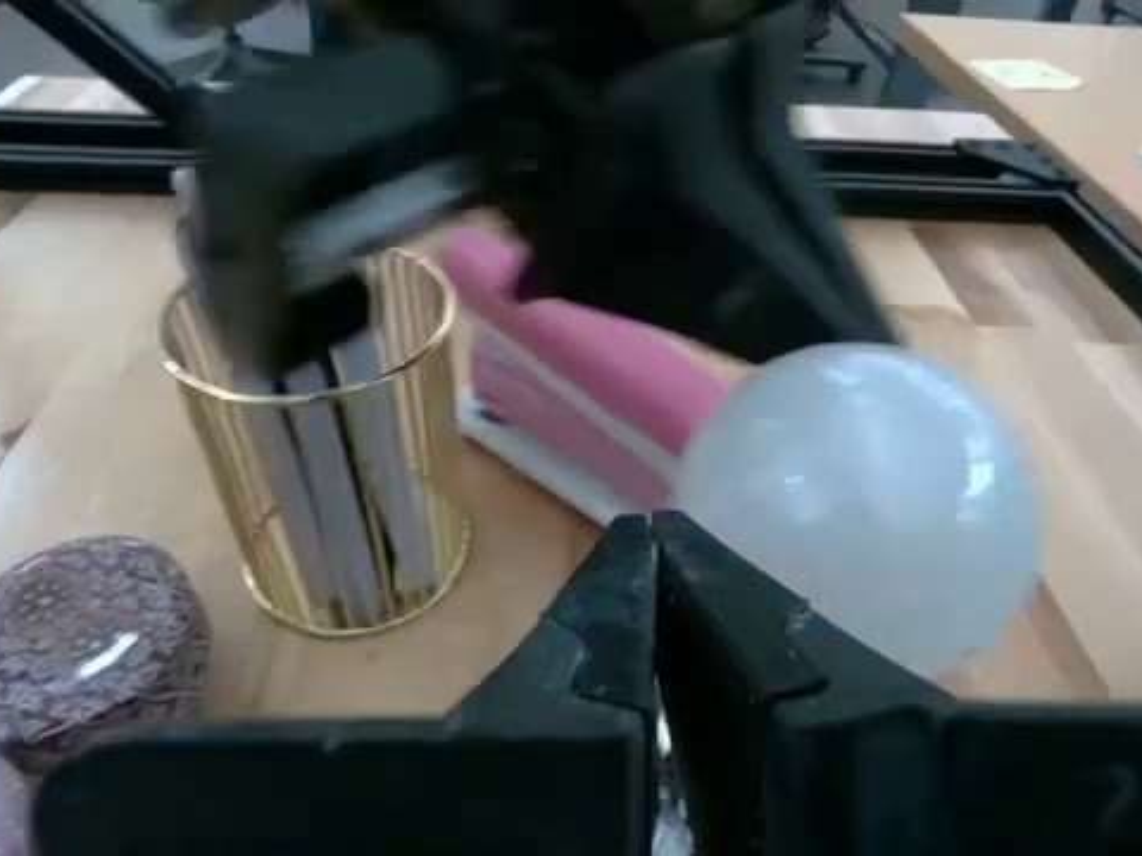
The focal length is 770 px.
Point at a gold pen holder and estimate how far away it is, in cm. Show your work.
Pixel: (334, 593)
Endpoints: (211, 472), (454, 428)
Span in pixels = √((454 - 211)² + (472 - 428)²) = 247 px
Physical span ≈ 6.9 cm
Depth = focal length × physical span / span in pixels = 770 × 6.9 / 247 = 21.5 cm
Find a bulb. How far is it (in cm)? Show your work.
Pixel: (852, 476)
Endpoints: (741, 387), (1025, 595)
Span in pixels = √((1025 - 741)² + (595 - 387)²) = 352 px
Physical span ≈ 5.7 cm
Depth = focal length × physical span / span in pixels = 770 × 5.7 / 352 = 12.5 cm
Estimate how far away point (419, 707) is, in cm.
22.9
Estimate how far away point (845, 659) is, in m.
0.064
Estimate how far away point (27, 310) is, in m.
0.364
